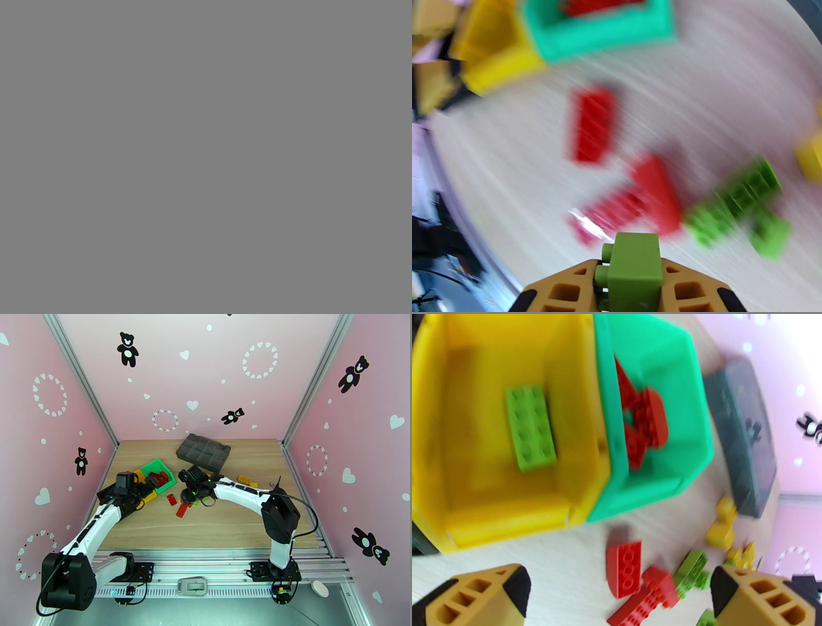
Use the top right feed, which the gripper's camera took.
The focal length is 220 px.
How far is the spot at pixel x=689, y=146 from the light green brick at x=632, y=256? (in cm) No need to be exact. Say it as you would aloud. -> Twelve centimetres.
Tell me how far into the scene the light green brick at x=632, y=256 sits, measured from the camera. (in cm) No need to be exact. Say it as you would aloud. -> Seven centimetres.
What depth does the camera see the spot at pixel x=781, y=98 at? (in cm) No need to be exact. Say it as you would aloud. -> Fourteen centimetres.
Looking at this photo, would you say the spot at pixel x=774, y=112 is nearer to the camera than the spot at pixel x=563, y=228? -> Yes.
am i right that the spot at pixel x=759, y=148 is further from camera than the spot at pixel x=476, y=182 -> No.
